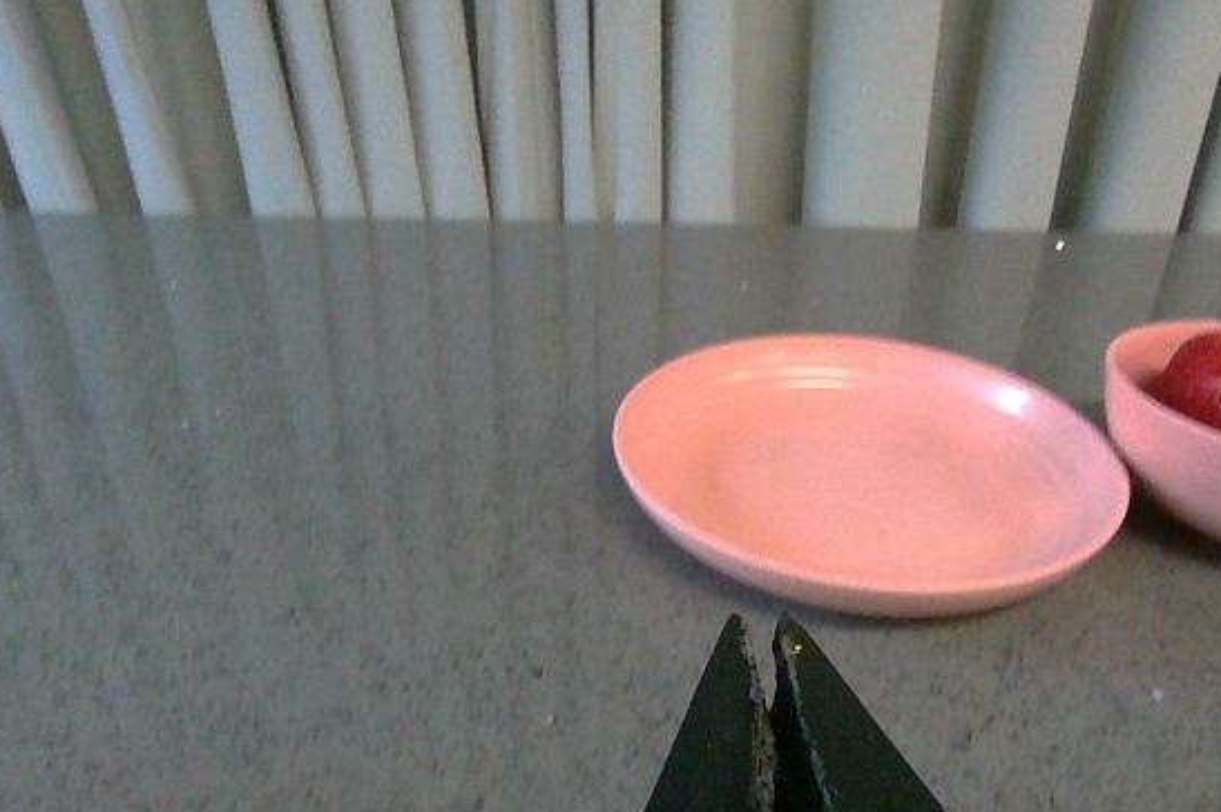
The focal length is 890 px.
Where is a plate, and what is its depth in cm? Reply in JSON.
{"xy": [869, 476], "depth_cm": 36.2}
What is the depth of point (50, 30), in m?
0.666
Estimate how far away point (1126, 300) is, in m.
0.587
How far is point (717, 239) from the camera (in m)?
0.686
